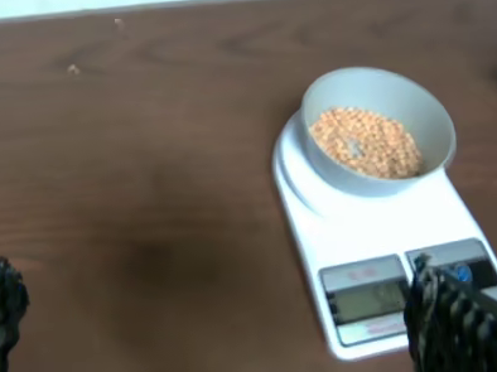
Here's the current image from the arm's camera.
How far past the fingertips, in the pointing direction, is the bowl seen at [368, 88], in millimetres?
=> approximately 281 mm
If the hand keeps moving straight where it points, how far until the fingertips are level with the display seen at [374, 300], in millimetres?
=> approximately 149 mm
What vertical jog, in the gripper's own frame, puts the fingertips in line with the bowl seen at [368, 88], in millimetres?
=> down by 43 mm
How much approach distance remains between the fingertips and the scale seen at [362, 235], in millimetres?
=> approximately 191 mm
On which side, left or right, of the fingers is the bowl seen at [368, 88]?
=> right
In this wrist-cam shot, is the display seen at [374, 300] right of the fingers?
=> yep
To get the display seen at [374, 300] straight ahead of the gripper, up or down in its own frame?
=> down
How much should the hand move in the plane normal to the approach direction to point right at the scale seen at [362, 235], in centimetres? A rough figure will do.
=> right by 11 cm, down by 14 cm
